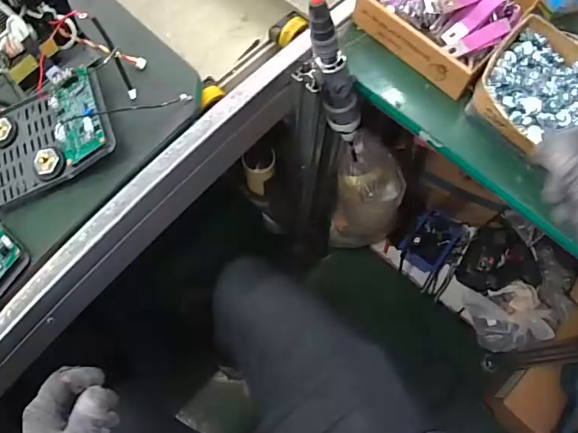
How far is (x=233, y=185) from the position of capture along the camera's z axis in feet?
4.560

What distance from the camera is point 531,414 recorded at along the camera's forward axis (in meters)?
0.895

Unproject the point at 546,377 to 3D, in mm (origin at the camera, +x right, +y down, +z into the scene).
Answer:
(569, 400, 926)

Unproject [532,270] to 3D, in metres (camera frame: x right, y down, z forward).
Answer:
(0.578, 0.152, 1.026)

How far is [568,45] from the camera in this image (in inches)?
19.53

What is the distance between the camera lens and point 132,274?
120.0cm

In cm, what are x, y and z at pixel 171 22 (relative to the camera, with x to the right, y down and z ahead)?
(-18.1, -27.7, 63.8)

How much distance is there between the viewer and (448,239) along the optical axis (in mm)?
1089

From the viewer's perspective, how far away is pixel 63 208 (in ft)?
1.501

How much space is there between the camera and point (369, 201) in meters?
0.890

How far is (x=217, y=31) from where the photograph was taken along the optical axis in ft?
2.048

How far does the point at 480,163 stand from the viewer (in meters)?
0.502

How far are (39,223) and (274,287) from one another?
0.988 feet
